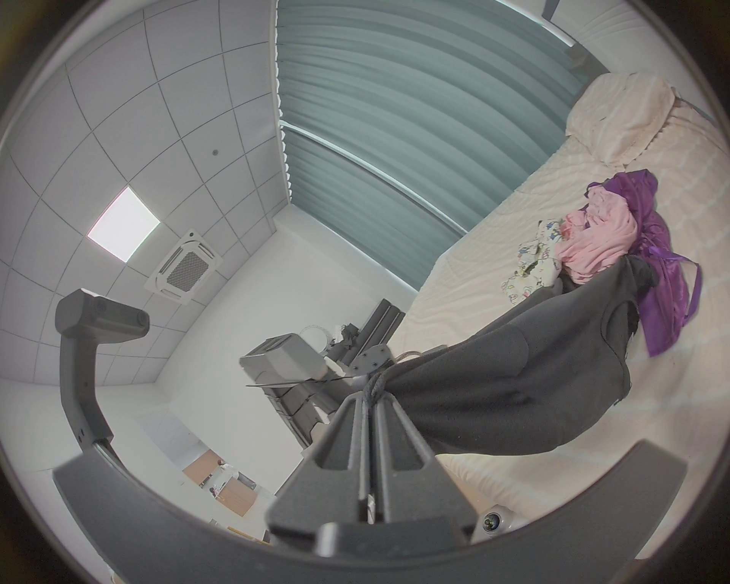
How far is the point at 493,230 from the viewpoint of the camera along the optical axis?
39.19 inches

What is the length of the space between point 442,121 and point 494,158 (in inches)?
19.14

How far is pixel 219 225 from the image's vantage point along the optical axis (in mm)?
2216

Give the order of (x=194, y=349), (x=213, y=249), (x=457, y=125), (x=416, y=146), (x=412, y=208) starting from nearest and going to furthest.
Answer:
(x=457, y=125) < (x=416, y=146) < (x=412, y=208) < (x=213, y=249) < (x=194, y=349)

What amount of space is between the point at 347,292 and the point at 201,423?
11.391 feet

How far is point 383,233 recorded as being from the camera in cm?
265.9

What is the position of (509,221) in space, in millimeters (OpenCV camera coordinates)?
(763, -372, 856)

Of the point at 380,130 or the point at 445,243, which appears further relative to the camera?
the point at 445,243

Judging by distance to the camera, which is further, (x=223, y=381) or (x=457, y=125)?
(x=223, y=381)

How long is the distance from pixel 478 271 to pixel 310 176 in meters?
2.57

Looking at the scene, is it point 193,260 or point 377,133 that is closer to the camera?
point 377,133

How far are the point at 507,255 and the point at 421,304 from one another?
79.3 cm

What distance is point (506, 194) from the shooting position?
4.236ft

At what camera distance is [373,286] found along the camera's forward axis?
10.501ft

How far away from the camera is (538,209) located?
2.030 ft

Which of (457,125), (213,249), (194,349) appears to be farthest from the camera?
(194,349)

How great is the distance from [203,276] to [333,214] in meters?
2.22

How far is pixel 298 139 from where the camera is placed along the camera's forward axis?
2011mm

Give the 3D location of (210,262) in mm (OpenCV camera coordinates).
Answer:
(-2267, -444, 2425)

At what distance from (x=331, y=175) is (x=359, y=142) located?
692 millimetres

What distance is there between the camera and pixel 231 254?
9.187 feet

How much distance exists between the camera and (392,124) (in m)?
1.37

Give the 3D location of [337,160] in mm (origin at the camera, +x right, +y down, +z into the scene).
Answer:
(-312, -1536, 2028)
